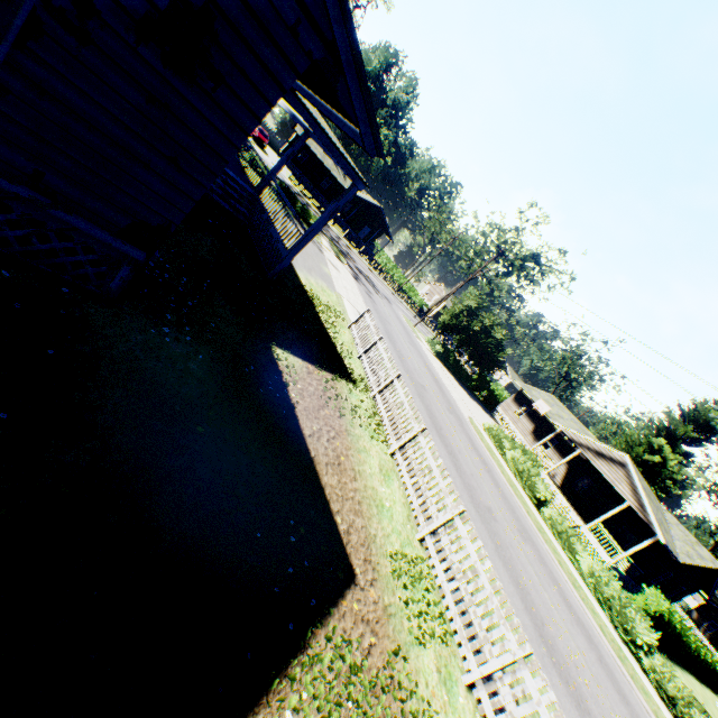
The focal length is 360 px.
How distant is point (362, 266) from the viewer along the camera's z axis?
41.7 metres

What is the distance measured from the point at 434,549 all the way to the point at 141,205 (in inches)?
320

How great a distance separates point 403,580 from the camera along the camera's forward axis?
657cm

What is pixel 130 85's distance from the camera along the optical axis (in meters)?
3.97

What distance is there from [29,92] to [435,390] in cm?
2145

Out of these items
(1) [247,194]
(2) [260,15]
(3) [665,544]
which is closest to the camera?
(2) [260,15]

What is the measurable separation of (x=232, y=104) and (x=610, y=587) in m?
23.8

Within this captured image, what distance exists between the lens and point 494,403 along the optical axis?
4434 centimetres

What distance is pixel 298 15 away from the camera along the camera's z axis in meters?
4.11

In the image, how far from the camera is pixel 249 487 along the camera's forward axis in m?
5.20

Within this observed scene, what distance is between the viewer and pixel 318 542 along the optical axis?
552 cm

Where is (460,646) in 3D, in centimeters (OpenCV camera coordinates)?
(182, 514, 642)

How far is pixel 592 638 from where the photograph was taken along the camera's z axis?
520 inches

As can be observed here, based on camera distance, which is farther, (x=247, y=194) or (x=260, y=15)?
(x=247, y=194)

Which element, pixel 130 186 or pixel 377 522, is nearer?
pixel 130 186

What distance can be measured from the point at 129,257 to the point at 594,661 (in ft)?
55.7

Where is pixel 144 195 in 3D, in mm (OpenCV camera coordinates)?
(-2845, -2162, 4754)

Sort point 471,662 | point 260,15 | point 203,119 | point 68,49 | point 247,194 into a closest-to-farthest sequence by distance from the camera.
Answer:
point 68,49
point 260,15
point 203,119
point 471,662
point 247,194

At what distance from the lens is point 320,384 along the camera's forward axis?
962 cm

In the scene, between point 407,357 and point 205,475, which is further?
point 407,357

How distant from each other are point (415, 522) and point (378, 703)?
407 centimetres

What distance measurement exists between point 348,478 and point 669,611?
2637 cm

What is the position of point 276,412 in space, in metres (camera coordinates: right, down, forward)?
(-1.62, 1.05, 7.07)
